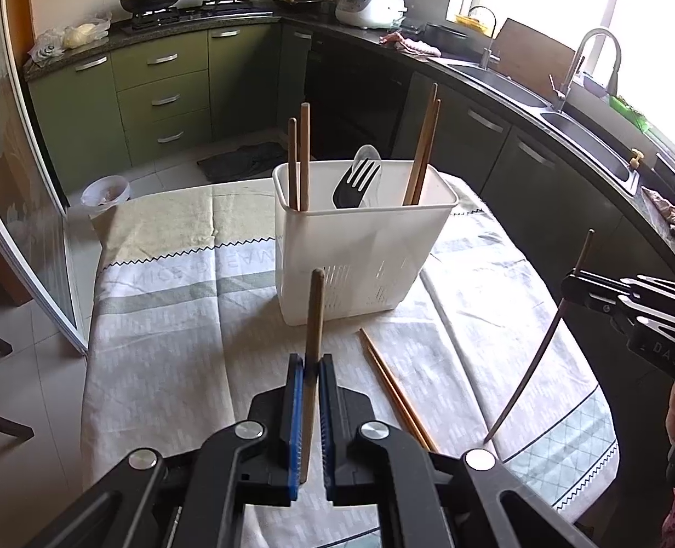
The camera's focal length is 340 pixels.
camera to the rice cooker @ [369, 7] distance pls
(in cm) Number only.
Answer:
115.1
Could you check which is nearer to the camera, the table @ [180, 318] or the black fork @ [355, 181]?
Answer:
black fork
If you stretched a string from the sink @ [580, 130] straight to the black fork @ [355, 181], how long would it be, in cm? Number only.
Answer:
120.1
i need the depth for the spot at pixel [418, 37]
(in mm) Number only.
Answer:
1215
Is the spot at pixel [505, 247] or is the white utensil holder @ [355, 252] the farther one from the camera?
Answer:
spot at pixel [505, 247]
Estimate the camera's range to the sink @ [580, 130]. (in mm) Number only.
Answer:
927
